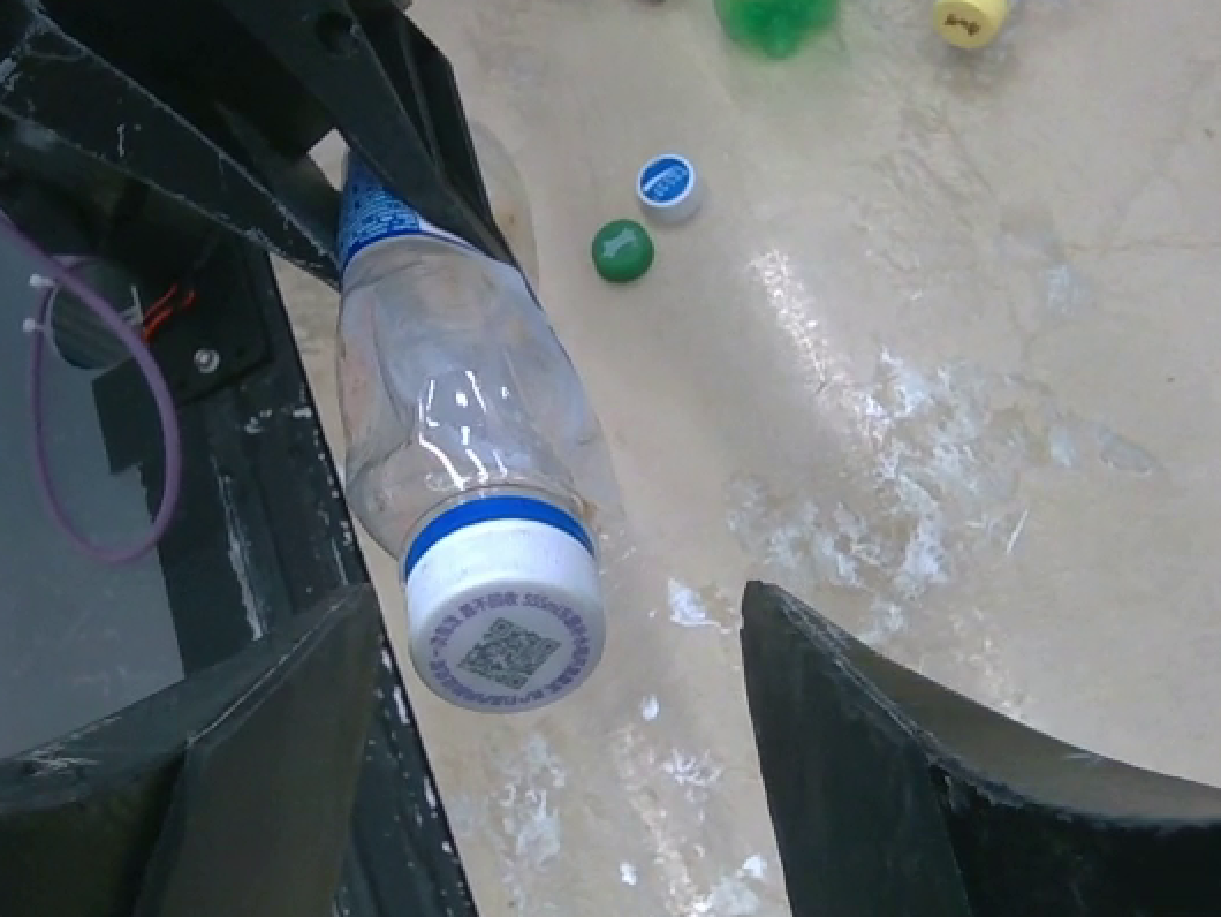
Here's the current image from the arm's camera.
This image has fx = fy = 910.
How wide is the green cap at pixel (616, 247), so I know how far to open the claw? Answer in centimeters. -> 3.0 centimeters
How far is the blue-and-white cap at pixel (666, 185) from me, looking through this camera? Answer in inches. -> 17.3 inches
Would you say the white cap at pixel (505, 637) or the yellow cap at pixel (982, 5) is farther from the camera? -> the yellow cap
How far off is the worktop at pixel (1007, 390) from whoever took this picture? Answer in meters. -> 0.383 meters
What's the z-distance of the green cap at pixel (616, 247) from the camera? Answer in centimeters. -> 44.0 centimeters
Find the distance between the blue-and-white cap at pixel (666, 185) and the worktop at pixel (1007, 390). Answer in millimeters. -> 183 millimeters
